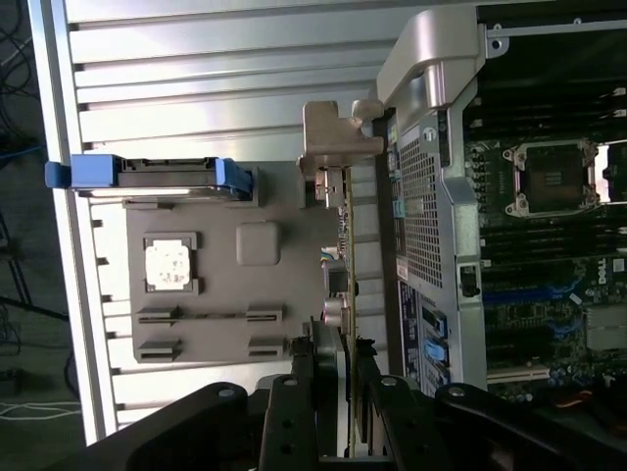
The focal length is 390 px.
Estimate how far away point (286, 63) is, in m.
0.394
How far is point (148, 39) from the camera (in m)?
0.392
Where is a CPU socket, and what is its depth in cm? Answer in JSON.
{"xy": [554, 172], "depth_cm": 38.6}
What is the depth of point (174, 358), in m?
0.390
